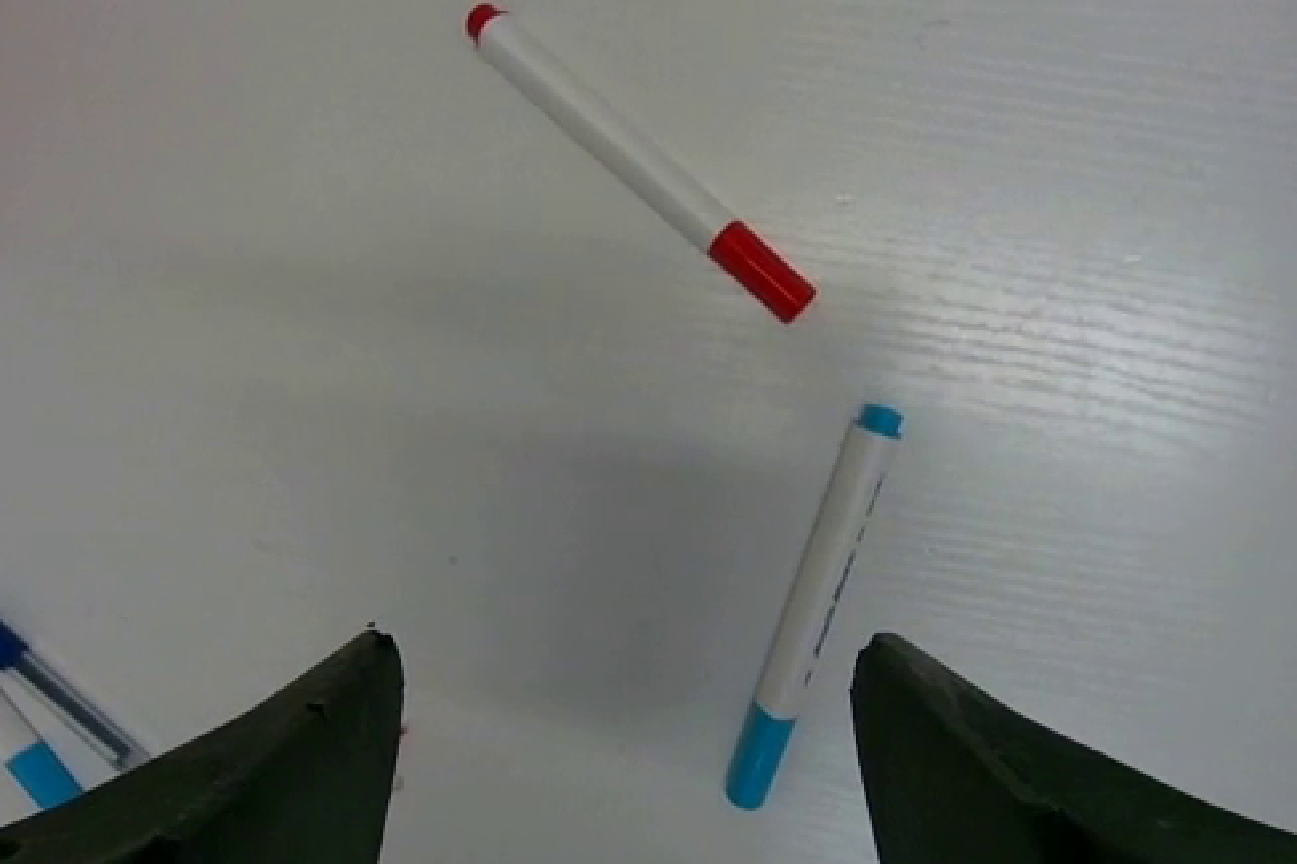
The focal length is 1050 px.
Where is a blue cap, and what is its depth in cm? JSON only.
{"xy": [766, 735], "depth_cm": 30.0}
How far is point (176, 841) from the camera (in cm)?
7.7
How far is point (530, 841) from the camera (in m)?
0.326
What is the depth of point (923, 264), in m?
0.279
